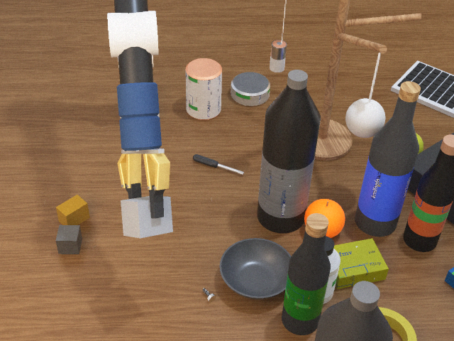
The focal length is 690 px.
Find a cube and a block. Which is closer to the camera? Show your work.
Cube: at (69, 239), depth ≈ 116.1 cm
Block: at (142, 219), depth ≈ 97.4 cm
Depths: 97.4 < 116.1
Answer: block
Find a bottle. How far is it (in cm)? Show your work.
Pixel: (389, 168)
Edge pixels: (369, 152), (414, 165)
Apparent size = √((414 − 369)² + (165 − 152)²) = 47 px
Physical size ≈ 7.5 cm
Distance from the camera = focal length × physical size ÷ apparent size = 690 × 7.5 ÷ 47 = 110.1 cm
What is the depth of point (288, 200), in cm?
117.3
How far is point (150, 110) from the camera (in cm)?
97.0
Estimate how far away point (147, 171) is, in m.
0.972
